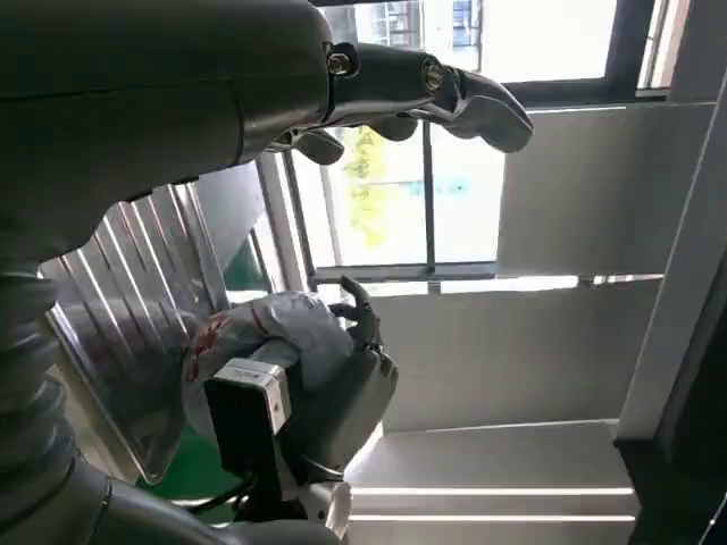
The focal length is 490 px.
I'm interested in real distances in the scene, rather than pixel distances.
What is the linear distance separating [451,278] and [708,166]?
1.158 meters

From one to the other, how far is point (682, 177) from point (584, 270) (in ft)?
1.778

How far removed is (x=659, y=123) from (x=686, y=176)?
0.260m

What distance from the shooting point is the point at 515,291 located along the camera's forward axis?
7.415ft

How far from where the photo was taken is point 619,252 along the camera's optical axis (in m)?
2.062

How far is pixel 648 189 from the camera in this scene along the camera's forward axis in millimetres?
1923

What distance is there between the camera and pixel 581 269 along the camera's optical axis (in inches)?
83.28

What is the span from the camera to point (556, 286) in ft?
7.296

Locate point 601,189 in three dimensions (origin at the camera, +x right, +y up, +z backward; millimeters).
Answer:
(986, 346, -1945)

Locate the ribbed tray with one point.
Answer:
[145, 329]

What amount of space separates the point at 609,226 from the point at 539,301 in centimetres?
47.3

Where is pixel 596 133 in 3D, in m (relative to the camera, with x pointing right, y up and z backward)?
(0.923, 0.551, -1.857)

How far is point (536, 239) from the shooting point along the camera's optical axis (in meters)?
2.071

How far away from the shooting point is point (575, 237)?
2.049m

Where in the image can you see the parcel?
[270, 329]

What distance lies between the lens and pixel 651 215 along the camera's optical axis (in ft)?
6.463
